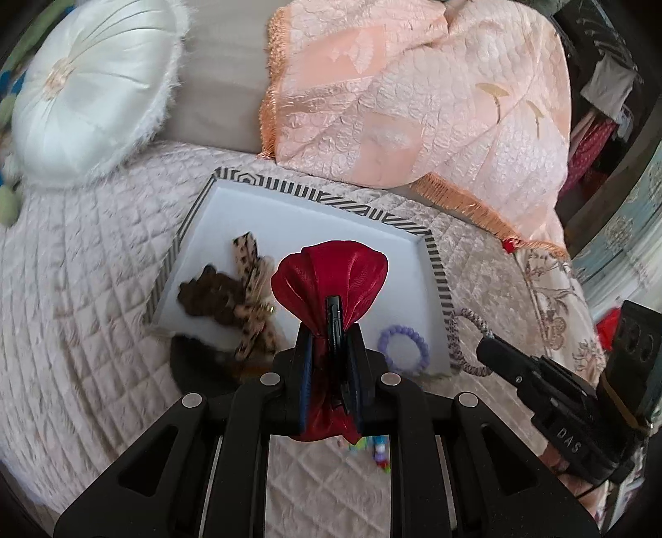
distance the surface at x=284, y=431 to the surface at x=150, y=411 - 18.6 centimeters
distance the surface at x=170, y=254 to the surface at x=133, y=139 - 21.0 centimeters
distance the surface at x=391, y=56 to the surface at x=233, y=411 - 46.1 centimeters
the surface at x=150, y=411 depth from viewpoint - 15.7 centimeters
